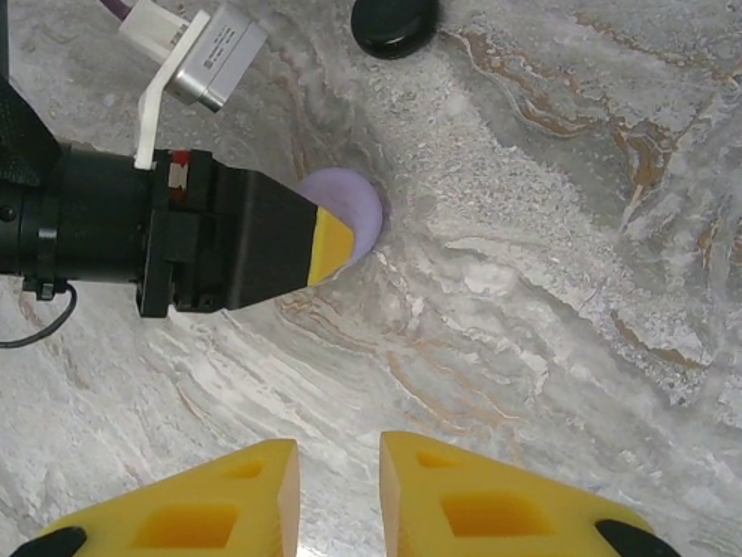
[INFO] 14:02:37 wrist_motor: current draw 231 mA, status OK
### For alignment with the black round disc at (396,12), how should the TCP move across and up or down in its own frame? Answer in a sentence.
To line the gripper up with the black round disc at (396,12), it should move 34 millimeters right and 50 millimeters up.

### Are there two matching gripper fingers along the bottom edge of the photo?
Yes

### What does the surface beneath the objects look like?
It is a grey, marble-patterned surface with white and brown veins.

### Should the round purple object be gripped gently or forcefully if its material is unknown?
Gently

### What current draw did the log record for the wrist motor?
The log recorded a current draw of 231 mA.

